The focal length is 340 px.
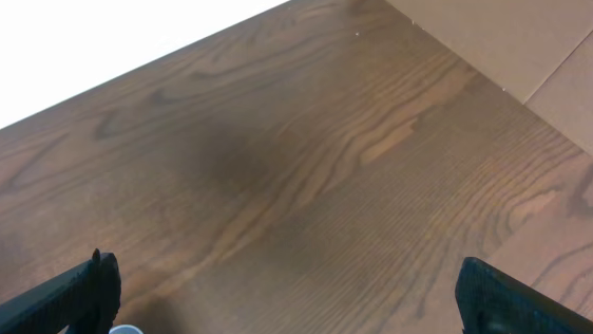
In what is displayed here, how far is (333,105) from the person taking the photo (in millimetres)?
530

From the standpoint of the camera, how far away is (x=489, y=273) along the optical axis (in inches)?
3.30

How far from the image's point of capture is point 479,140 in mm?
507

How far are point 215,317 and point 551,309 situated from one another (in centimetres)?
36.5

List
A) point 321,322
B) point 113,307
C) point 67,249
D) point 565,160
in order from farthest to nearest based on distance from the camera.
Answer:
point 565,160
point 67,249
point 321,322
point 113,307

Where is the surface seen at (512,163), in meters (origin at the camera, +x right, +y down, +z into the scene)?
(0.305, -0.005, 0.489)

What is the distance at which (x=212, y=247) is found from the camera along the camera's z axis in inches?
16.22

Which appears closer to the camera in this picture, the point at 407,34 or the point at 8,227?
the point at 8,227

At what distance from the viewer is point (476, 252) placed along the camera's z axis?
0.424 meters

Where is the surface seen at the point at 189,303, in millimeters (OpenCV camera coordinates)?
(-120, 152, 381)

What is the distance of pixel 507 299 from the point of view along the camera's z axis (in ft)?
0.250

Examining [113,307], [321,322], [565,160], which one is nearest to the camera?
[113,307]

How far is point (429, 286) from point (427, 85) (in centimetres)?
31.8

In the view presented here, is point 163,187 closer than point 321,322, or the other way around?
point 321,322

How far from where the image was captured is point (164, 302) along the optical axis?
0.381 m

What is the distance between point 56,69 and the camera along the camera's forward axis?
0.471 meters

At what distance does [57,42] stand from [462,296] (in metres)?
0.548

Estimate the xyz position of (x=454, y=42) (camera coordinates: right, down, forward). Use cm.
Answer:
(27.2, -21.4, 58.9)

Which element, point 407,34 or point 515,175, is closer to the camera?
point 515,175

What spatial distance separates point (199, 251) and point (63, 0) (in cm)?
35.9

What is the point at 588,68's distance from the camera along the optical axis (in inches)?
17.59

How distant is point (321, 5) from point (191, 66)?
278 millimetres
